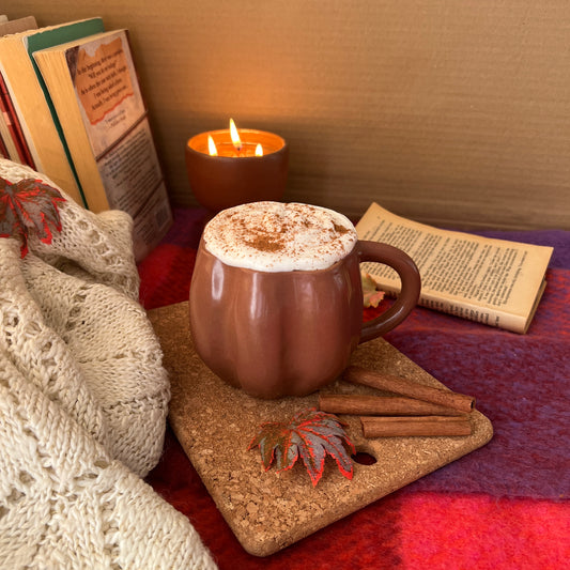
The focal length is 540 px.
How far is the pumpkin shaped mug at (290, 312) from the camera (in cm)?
39.4
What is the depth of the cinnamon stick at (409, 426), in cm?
40.1
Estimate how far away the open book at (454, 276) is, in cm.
60.5
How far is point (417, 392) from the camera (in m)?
0.435
